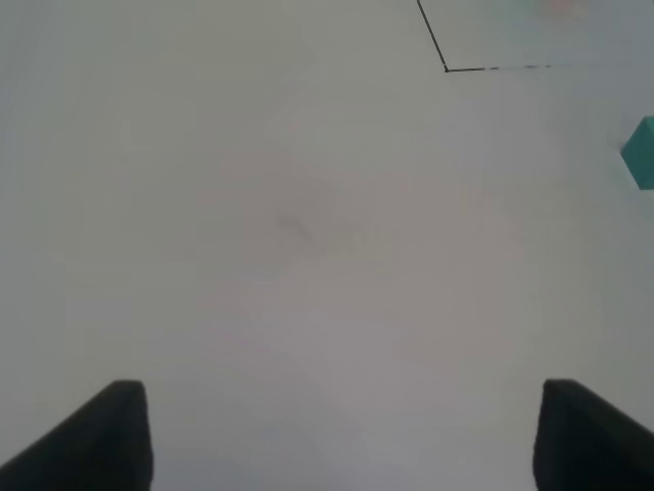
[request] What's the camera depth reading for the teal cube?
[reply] 467 mm
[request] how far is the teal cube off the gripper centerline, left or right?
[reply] 226 mm right
